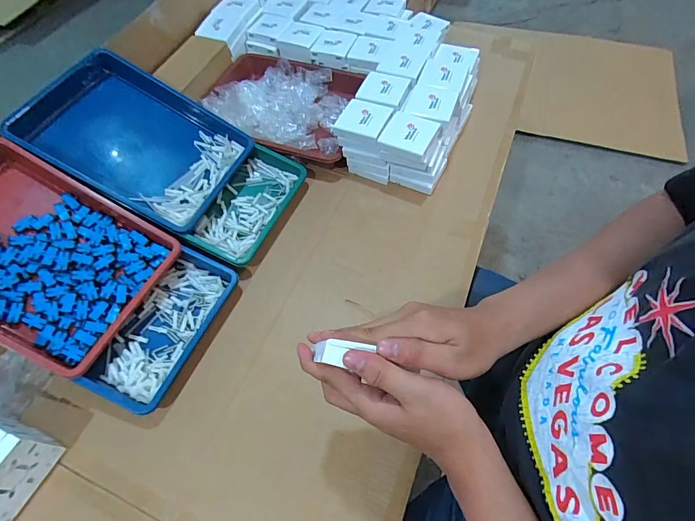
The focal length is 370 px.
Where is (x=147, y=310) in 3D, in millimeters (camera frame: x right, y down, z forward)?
(-316, 78, 585)

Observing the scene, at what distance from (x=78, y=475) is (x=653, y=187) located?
214.2 cm

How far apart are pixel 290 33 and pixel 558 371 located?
33.53 inches

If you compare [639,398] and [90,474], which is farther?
[90,474]

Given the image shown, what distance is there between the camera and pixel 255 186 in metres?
0.712

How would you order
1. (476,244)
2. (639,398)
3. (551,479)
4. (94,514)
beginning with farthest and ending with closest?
(476,244) > (94,514) > (551,479) > (639,398)

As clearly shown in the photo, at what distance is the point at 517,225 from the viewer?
153.0 cm

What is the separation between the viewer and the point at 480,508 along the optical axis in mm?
276

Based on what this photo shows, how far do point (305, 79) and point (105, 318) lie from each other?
60.7 cm

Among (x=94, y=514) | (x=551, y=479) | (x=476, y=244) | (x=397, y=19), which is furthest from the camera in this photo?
(x=397, y=19)

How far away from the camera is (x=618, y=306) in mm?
303

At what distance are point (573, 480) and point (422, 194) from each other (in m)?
0.535

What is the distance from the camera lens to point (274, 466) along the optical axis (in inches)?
19.52

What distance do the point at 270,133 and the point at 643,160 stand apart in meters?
1.756

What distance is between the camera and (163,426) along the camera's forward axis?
521 mm

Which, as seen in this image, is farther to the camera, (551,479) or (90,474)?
(90,474)

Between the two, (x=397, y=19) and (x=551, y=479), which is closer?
(x=551, y=479)

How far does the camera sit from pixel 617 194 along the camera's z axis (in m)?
1.644

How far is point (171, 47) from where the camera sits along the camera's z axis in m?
0.810

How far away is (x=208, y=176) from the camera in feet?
2.213

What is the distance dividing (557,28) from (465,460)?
9.243 ft

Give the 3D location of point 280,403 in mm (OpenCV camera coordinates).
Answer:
(-99, 211, 547)

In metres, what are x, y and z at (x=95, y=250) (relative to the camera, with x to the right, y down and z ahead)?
(-0.385, -0.015, 0.566)
